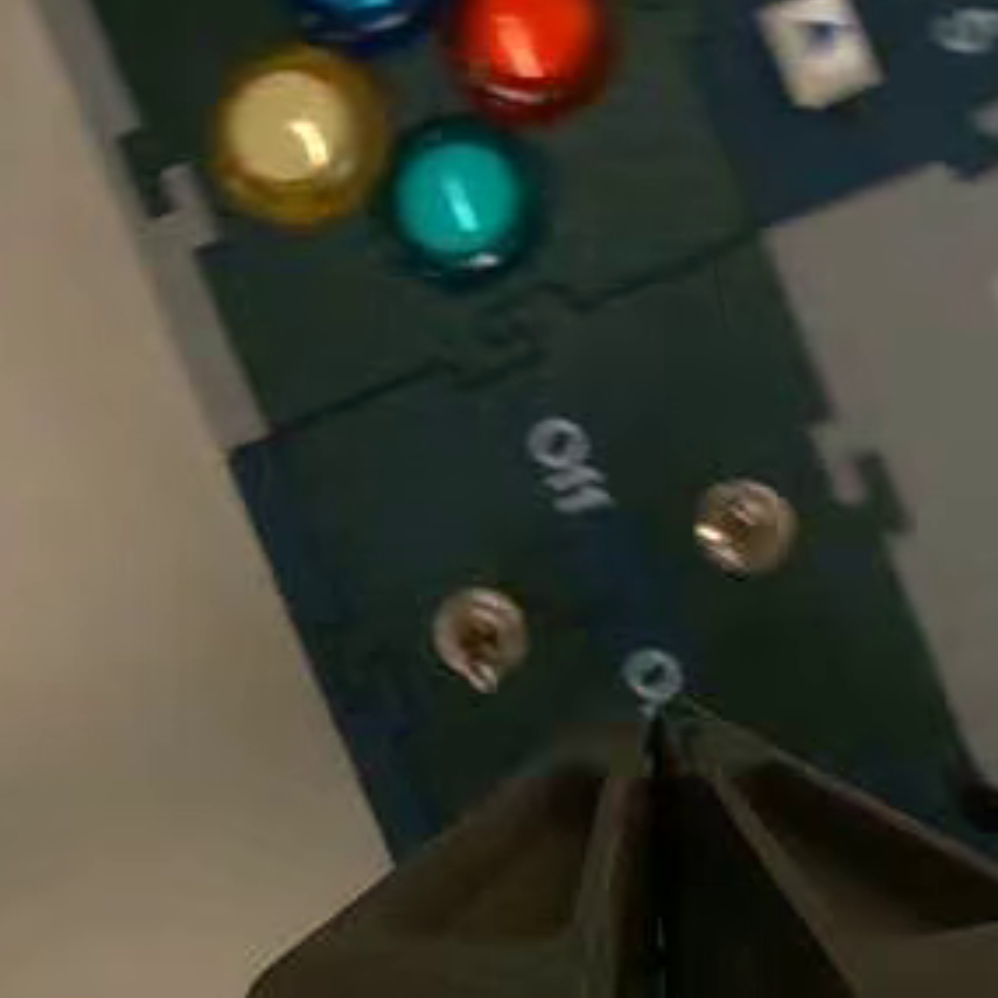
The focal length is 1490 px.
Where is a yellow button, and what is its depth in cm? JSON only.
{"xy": [299, 131], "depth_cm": 26.9}
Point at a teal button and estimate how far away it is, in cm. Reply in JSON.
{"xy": [463, 180], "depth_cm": 26.8}
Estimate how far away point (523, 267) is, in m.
0.276
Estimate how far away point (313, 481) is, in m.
0.280
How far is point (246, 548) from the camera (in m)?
0.369
